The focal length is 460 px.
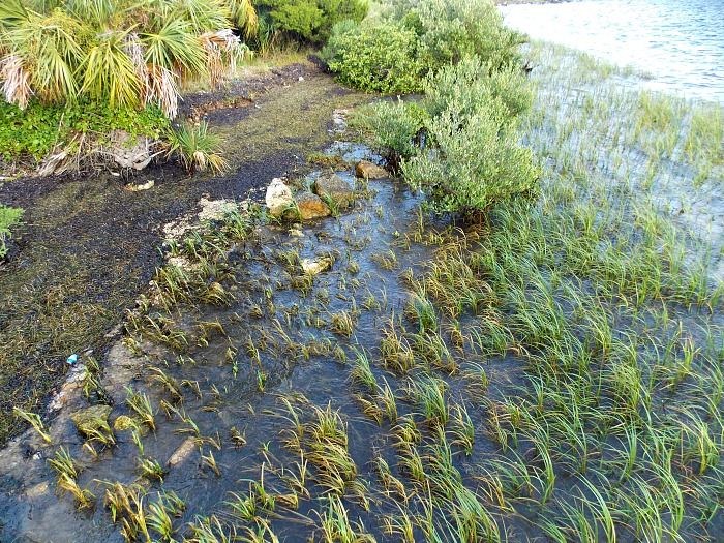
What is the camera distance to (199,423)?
4.89m

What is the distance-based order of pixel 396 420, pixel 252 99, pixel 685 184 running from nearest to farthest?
pixel 396 420, pixel 685 184, pixel 252 99

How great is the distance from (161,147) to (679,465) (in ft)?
34.2

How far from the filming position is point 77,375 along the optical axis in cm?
530

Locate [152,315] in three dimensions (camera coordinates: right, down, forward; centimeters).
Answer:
(-286, 61, 631)

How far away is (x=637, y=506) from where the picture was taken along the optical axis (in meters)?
3.77

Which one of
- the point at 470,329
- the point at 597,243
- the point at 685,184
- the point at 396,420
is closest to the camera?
the point at 396,420

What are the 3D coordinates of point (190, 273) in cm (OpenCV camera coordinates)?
(-264, 3, 712)

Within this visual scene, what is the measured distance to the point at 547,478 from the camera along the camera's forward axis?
413 cm

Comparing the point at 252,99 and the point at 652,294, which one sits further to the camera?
the point at 252,99

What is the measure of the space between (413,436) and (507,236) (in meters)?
4.44

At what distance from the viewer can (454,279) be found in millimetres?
6969

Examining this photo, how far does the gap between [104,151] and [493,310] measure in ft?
27.2

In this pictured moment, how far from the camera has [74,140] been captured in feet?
30.2

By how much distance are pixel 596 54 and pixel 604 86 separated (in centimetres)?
781

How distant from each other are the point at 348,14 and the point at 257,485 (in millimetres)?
20046

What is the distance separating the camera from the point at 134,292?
21.8 feet

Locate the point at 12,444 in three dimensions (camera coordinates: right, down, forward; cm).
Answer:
(-345, 170, 455)

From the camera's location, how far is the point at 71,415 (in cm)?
486

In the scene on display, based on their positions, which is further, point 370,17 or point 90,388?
point 370,17

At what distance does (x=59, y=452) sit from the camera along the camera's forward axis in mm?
4508

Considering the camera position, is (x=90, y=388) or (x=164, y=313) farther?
(x=164, y=313)

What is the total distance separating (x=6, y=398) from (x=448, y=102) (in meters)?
9.52
